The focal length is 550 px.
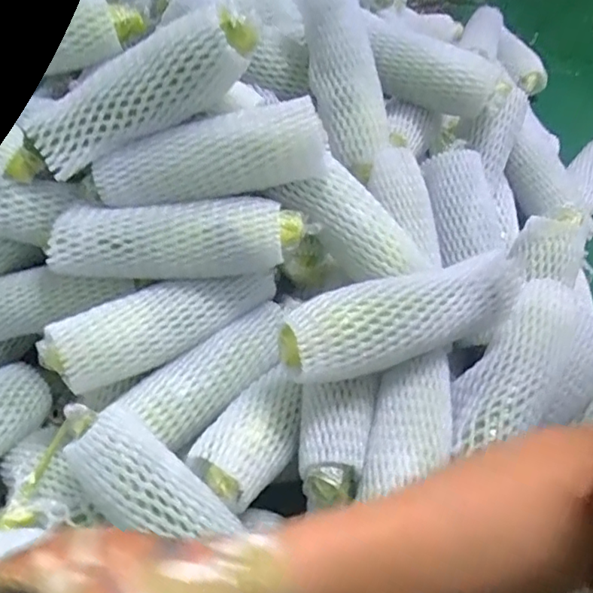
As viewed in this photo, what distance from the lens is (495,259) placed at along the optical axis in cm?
48.7

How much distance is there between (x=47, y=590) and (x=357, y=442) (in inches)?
10.40

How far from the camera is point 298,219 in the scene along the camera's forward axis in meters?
0.50

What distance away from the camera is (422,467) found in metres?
0.43

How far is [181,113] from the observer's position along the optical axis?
1.610 feet

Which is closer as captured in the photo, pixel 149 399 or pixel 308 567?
pixel 308 567

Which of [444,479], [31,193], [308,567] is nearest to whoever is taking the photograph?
[308,567]

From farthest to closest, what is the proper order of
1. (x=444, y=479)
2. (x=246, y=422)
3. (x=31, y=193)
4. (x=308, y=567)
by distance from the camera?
(x=31, y=193) > (x=246, y=422) > (x=444, y=479) > (x=308, y=567)

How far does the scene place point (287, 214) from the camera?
496mm

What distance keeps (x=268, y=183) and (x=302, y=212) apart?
0.04 meters

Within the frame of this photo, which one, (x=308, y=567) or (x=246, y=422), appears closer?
(x=308, y=567)

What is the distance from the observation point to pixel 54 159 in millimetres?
488

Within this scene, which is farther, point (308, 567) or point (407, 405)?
point (407, 405)

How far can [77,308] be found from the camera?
533 millimetres

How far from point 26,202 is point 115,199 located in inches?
3.71

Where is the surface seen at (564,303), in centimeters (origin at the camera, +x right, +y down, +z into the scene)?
(25.4, 0.7, 52.8)

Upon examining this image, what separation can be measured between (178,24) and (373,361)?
12.49 inches

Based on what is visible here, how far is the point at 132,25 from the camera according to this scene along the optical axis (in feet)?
1.85

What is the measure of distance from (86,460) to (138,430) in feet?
0.14

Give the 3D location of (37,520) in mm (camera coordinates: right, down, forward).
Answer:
(-198, 171, 421)

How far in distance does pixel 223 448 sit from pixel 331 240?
20.7cm

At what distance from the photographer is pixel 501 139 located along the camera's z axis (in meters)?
0.65

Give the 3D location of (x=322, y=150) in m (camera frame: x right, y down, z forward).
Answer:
(0.023, -0.131, 0.493)
